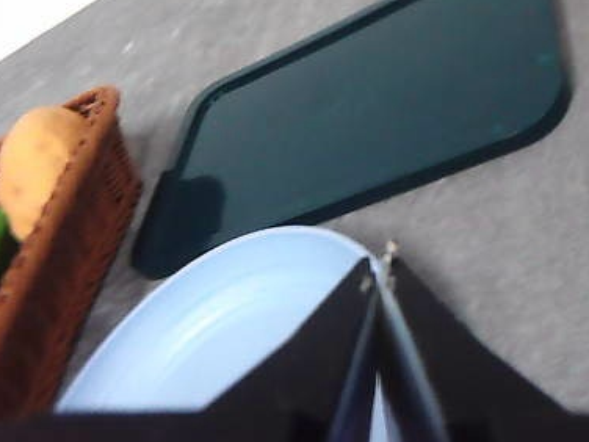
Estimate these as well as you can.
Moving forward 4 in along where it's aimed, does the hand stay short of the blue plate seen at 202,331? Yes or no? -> Yes
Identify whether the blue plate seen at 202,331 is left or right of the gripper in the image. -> The blue plate seen at 202,331? left.
